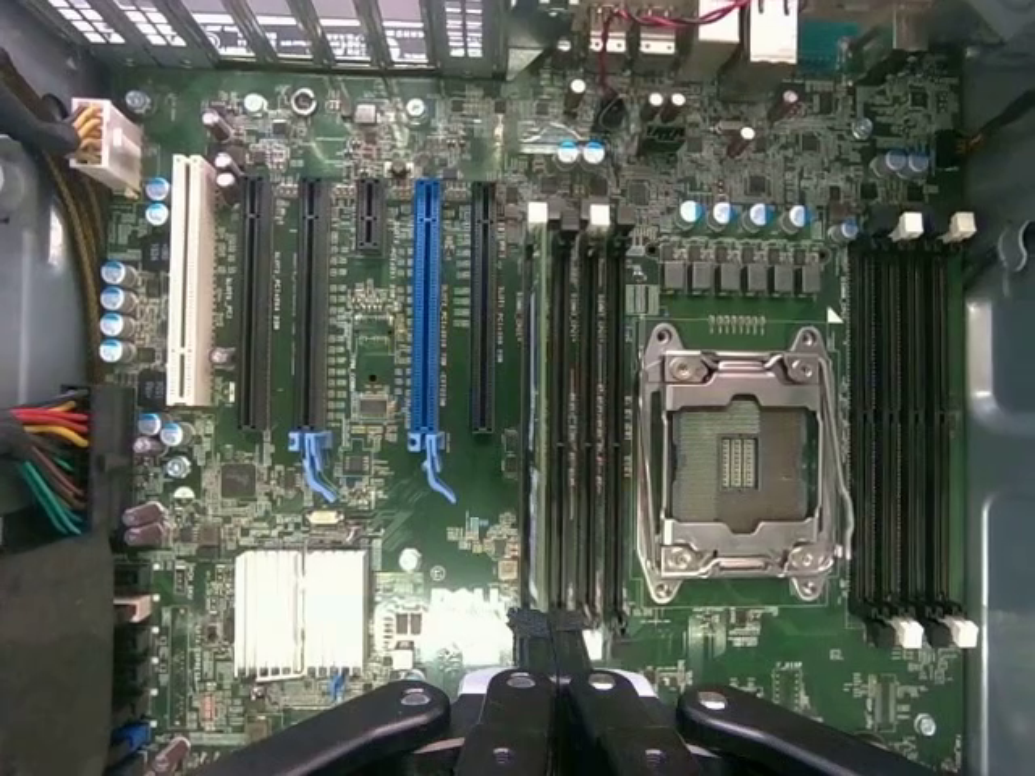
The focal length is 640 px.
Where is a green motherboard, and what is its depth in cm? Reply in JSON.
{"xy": [447, 566], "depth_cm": 23.2}
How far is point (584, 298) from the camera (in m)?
0.235
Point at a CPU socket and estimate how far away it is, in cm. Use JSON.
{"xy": [741, 493], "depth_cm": 23.6}
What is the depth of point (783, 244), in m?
0.242
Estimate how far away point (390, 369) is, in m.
0.233
